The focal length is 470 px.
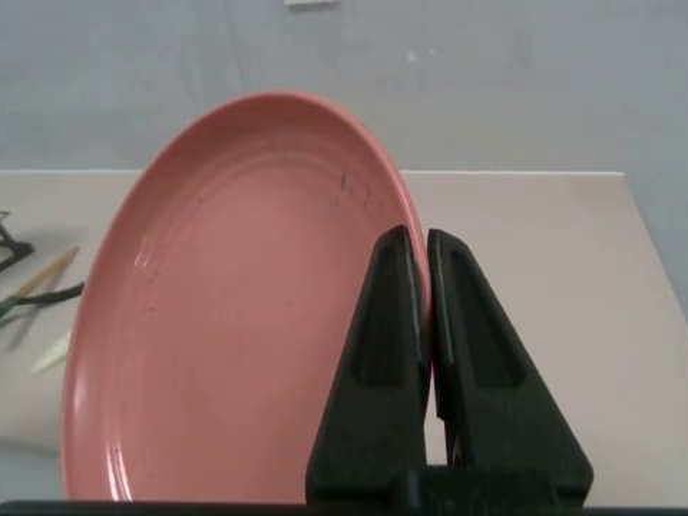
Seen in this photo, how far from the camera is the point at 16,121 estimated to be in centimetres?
102.4

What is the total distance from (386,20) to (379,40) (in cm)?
3.0

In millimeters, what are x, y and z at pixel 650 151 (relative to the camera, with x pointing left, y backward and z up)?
(-466, -667, 163)

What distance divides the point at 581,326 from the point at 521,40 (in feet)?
1.37

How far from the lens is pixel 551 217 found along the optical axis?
2.150 ft

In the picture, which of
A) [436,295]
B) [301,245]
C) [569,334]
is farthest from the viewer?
[569,334]

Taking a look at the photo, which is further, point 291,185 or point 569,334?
point 569,334

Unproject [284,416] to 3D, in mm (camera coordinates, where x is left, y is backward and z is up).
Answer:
(19, -152, -51)

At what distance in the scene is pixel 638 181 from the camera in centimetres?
69.6

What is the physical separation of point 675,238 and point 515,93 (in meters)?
0.37

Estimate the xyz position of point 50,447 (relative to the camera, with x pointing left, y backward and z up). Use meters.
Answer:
(0.257, -0.430, -0.167)

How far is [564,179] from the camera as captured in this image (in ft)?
2.39

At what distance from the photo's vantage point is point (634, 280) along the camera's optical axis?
1.727 ft

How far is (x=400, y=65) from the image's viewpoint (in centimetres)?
71.4

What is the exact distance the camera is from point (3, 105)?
1.01 metres

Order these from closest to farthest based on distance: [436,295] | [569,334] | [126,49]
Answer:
[436,295]
[569,334]
[126,49]

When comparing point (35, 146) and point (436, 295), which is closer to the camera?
point (436, 295)

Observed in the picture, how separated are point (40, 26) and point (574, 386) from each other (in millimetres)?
1036

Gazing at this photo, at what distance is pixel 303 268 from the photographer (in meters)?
0.16

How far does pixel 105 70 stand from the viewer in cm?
88.8

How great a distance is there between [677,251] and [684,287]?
0.248 feet

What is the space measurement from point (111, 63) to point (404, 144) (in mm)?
554

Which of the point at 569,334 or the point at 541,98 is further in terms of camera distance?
the point at 541,98
